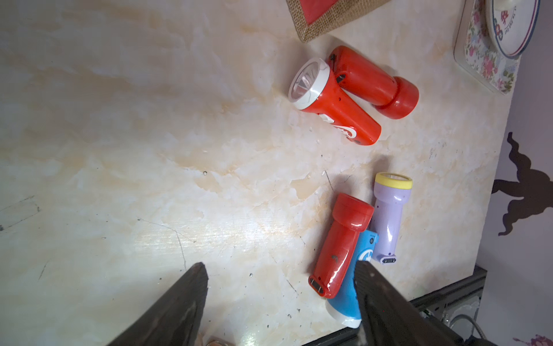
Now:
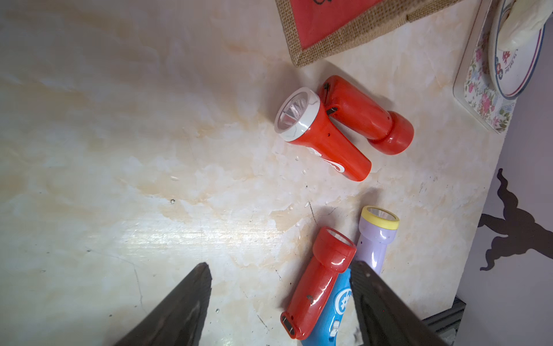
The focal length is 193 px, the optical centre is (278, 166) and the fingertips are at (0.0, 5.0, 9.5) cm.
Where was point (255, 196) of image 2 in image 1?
[276, 166]
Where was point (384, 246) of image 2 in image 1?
[400, 207]
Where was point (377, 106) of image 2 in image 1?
[381, 72]
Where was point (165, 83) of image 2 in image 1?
[191, 65]
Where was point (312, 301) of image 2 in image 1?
[337, 260]
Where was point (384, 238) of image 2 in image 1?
[399, 199]
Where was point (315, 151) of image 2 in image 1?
[328, 118]
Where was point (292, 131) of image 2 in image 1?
[305, 98]
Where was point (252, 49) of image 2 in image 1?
[263, 29]
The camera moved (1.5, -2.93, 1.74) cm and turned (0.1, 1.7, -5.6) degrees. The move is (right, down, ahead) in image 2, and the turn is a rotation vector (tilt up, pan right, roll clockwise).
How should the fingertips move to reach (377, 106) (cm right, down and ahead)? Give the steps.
In image 1: (381, 72)
Lens distortion: small, but non-square pixels can throw off triangulation
Estimated depth ≈ 20.8 cm
Right of the camera ≈ 10.6 cm
Down from the camera ≈ -6.0 cm
From the fingertips = (right, down, depth) − fingertips = (10.6, -6.0, 20.8) − (0.0, 5.0, 9.5) = (10.6, -11.0, 11.3) cm
Between the fingers? no
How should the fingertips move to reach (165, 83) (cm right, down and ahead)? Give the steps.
In image 1: (191, 65)
Lens distortion: small
Corrected for the turn = (191, 65) rotated by (-0.1, -1.7, 5.6) degrees = (195, 56)
Parallax in x = 195 − 165 = 30 px
Pixels from centre = 195 − 278 = -83 px
Depth = (focal length × move right − pixels from centre × move ahead) / parallax = (193 × 1.5 − (-83) × 1.74) / 30 = (289.5 − (-144.42)) / 30 = 433.92 / 30 = 14.5 cm
Right of the camera ≈ -8.5 cm
Down from the camera ≈ -5.8 cm
From the fingertips = (right, down, depth) − fingertips = (-8.5, -5.8, 14.5) − (0.0, 5.0, 9.5) = (-8.5, -10.8, 5.0) cm
Between the fingers? no
